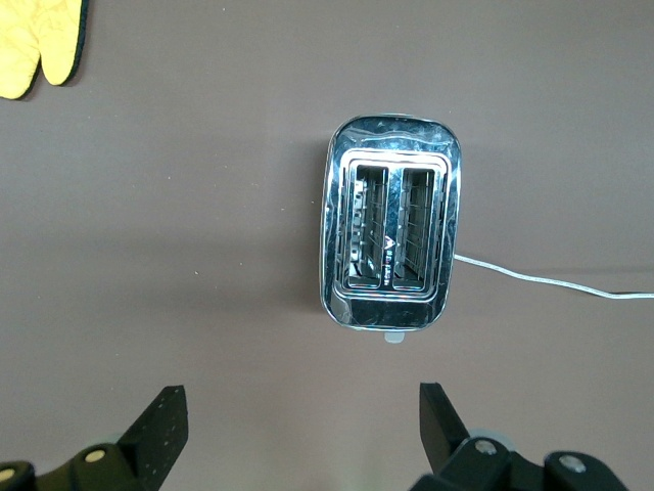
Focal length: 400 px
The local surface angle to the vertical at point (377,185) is 7°.
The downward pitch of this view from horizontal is 82°.
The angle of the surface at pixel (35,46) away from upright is 87°.
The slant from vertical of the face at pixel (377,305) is 88°.
